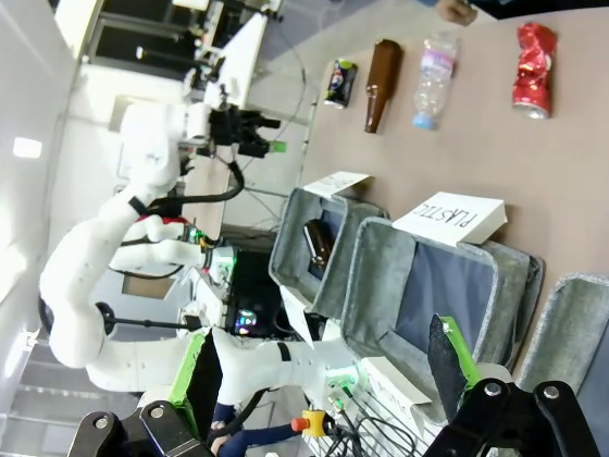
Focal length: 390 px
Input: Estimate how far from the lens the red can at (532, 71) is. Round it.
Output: Approximately 42 centimeters
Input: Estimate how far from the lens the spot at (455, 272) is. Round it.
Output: Approximately 55 centimeters
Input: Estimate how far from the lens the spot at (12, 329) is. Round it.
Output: Approximately 351 centimeters
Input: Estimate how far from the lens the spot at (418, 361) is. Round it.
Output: Approximately 58 centimeters
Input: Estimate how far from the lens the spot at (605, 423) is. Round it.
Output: Approximately 30 centimeters
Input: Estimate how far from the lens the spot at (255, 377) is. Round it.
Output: Approximately 83 centimeters
